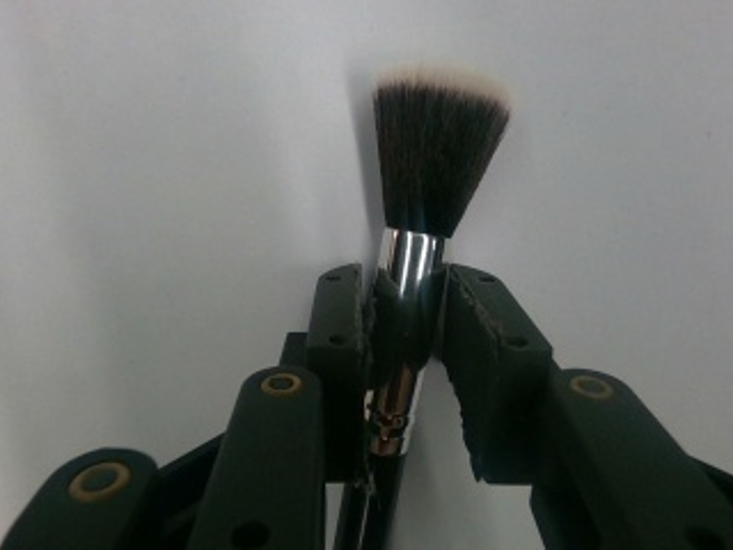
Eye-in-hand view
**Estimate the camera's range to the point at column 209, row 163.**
106 millimetres

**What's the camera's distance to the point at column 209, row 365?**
111 millimetres

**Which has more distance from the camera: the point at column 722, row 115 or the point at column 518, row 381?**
the point at column 722, row 115

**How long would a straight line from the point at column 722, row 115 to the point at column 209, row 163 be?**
110 millimetres

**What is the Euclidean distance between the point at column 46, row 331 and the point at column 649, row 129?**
139 millimetres

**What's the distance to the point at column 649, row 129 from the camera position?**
106 millimetres

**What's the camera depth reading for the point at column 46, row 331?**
110 millimetres

